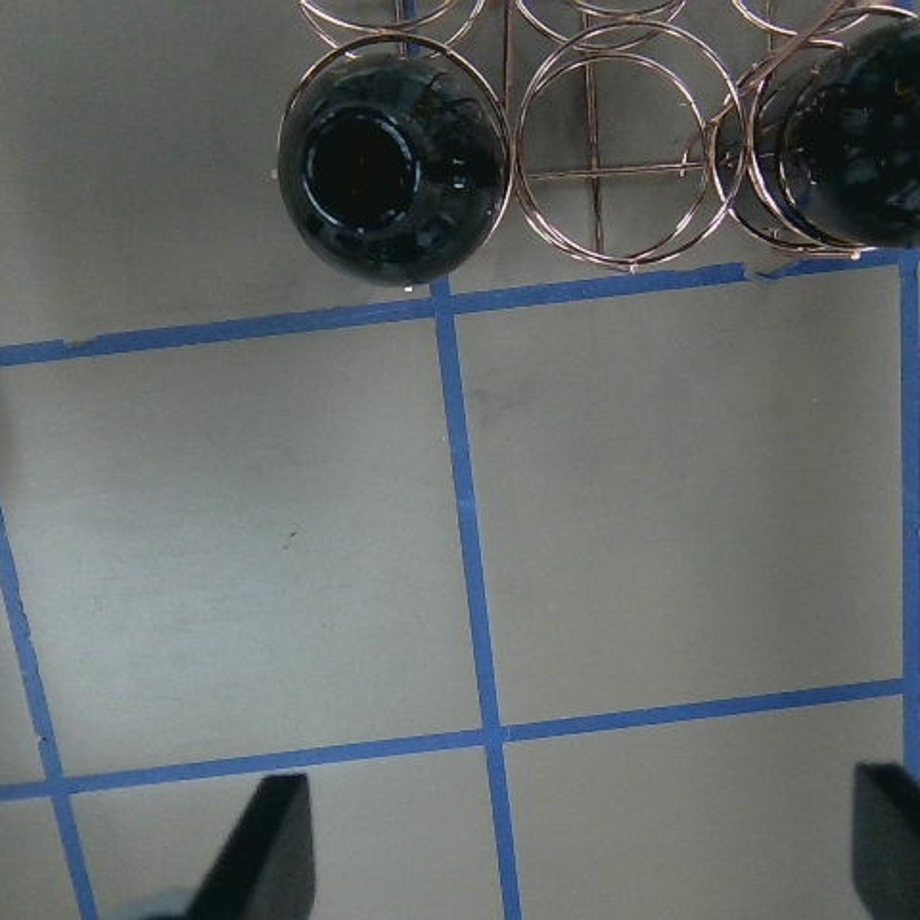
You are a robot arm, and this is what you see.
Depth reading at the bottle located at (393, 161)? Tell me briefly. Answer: It's about 18.8 centimeters away.
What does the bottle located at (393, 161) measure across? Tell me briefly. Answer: Something like 7.3 centimeters.
